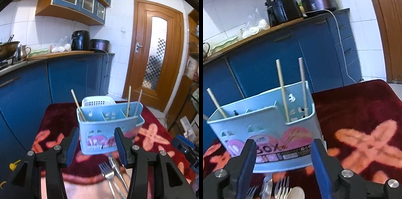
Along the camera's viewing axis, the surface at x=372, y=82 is 48.2 cm out.
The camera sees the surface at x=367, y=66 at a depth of 156.4 cm.
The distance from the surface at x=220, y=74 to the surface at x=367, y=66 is 140.9 cm.
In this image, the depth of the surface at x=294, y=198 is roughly 21.0 cm.
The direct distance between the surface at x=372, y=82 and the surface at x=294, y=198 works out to 41.2 cm.
